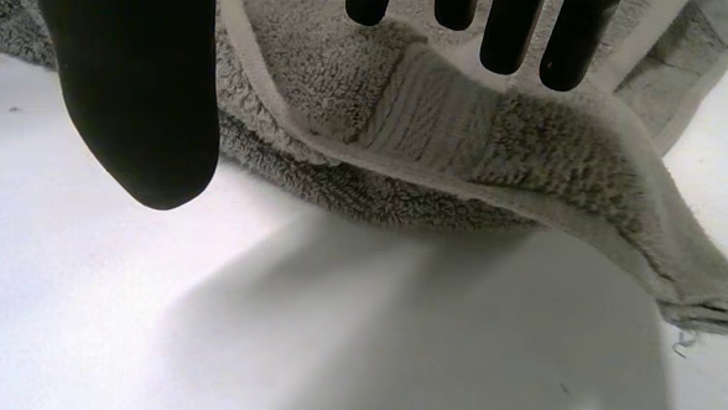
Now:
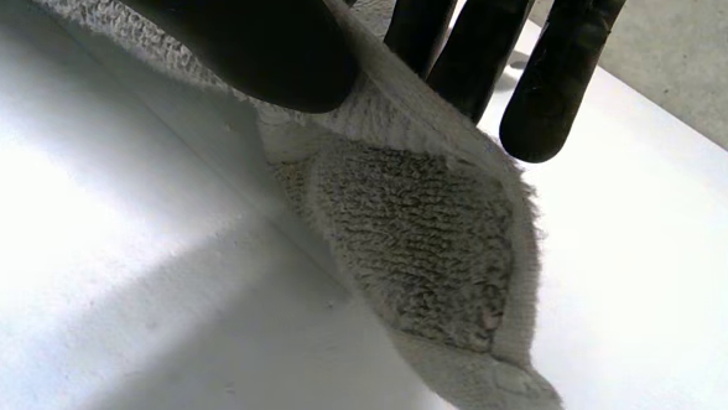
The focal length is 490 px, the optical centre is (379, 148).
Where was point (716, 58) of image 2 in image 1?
out of view
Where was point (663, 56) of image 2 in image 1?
out of view
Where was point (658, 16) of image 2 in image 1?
out of view
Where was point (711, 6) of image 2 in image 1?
out of view
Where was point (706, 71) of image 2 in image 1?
out of view
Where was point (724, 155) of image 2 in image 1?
out of view
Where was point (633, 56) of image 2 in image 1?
out of view
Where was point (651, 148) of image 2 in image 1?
out of view
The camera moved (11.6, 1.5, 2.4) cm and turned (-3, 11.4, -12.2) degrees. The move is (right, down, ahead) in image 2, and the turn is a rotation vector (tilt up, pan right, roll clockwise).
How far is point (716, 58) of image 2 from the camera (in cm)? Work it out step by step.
In image 1: out of view, so can't triangulate
Depth by eye ≈ 55.2 cm
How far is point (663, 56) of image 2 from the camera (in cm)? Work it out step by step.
In image 1: out of view, so can't triangulate
Depth by eye ≈ 57.8 cm
